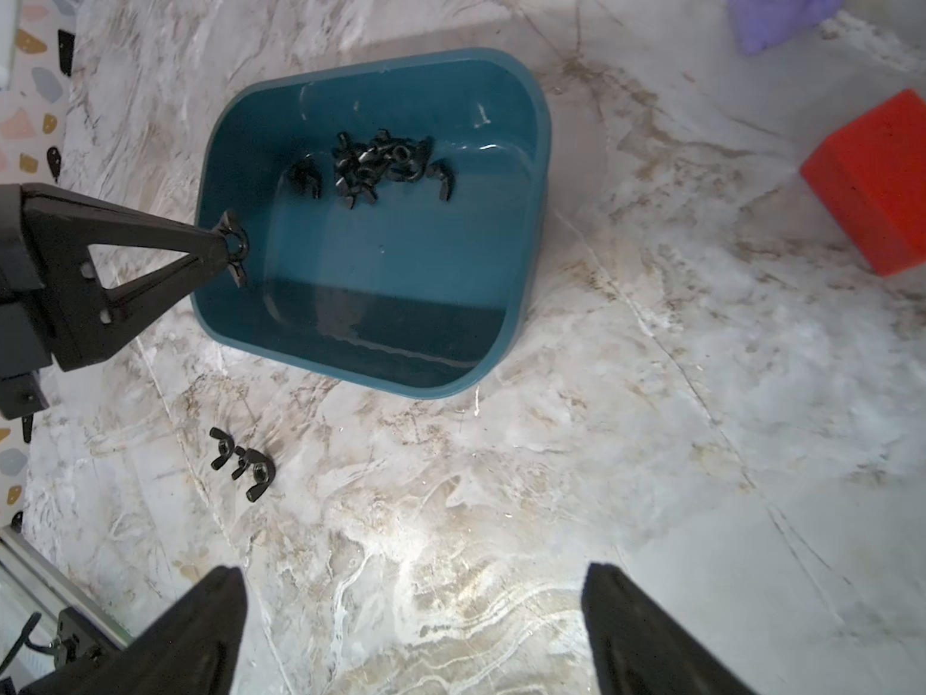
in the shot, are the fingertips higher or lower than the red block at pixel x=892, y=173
The fingertips are lower in the shot.
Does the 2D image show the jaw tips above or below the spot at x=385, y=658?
In the 2D image, the jaw tips are above the spot at x=385, y=658.
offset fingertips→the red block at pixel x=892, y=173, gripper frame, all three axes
Travel 17.9cm to the right, 7.8cm up and 10.3cm forward.
